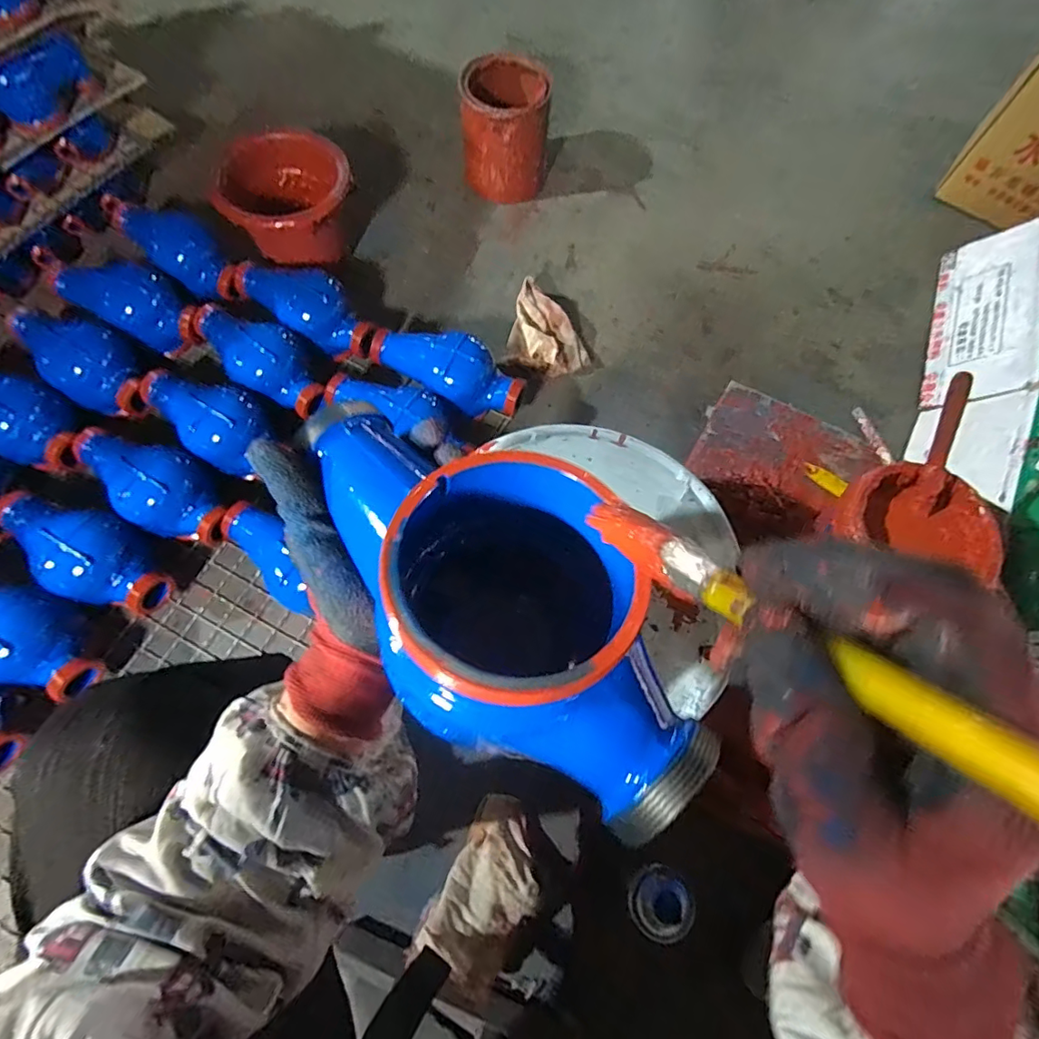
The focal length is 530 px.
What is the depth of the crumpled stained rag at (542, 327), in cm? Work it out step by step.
Edges: (532, 277), (532, 370)
Real size ≈ 15.6 cm
Size in the image = 370 − 277 = 93 px
Depth = focal length × real size ÷ size in the image = 530 × 15.6 ÷ 93 = 88.9 cm
